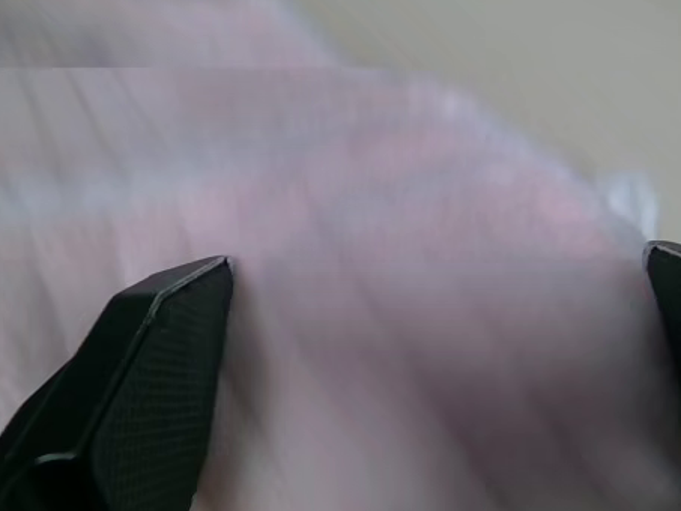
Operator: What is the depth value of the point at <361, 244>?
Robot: 10.3 centimeters.
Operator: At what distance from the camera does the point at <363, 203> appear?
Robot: 10.9 centimeters.
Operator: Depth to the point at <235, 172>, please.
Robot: 12.2 centimeters.
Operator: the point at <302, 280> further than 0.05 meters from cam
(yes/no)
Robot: Yes.
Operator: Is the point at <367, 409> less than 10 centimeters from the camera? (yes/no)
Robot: Yes.
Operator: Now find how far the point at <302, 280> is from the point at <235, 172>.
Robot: 3.3 centimeters.
